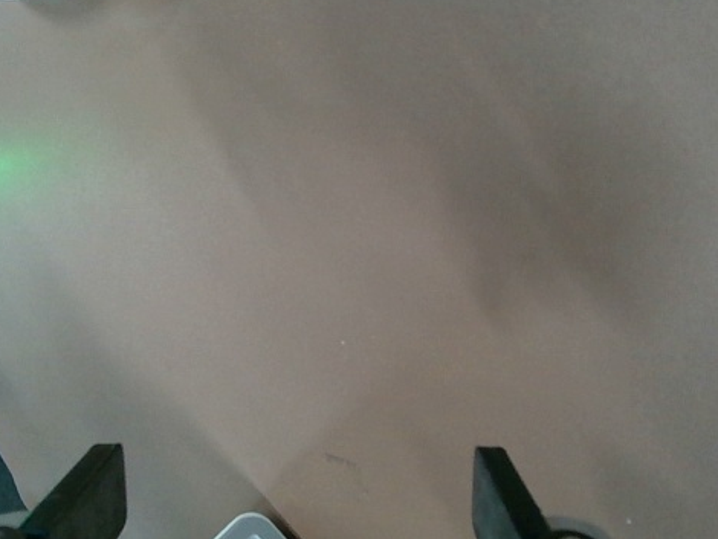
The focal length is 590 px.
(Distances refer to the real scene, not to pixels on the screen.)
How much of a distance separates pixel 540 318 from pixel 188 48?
16.9 cm

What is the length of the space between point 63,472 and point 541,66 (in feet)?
1.695

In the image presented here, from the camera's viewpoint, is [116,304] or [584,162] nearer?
[584,162]

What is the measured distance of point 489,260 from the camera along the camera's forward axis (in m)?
0.194

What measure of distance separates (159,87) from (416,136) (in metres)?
0.126

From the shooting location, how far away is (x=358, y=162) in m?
0.208

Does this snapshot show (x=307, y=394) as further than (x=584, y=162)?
Yes

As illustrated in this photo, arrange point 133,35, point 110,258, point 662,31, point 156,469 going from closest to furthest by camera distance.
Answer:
point 662,31, point 133,35, point 110,258, point 156,469

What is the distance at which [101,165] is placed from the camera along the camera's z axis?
11.79 inches

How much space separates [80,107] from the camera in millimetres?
291

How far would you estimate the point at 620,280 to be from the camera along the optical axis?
173 mm

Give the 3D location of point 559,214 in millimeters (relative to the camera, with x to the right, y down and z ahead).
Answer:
(59, -16, 175)

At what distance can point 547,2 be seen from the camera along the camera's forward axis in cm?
15.5

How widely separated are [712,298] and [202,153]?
195mm

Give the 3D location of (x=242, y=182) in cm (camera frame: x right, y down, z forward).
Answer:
(-4.9, -3.6, 24.5)

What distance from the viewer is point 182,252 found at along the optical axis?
0.288 meters

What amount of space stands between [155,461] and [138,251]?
16.4 cm

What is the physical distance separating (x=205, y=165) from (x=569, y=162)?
0.153m

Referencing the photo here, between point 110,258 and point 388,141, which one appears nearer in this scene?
point 388,141

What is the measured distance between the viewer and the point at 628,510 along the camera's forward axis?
20.1 cm

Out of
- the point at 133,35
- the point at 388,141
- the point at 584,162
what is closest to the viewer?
the point at 584,162

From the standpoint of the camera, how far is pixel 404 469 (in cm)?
25.6

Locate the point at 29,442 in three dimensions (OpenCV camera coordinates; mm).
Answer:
(-299, 157, 527)
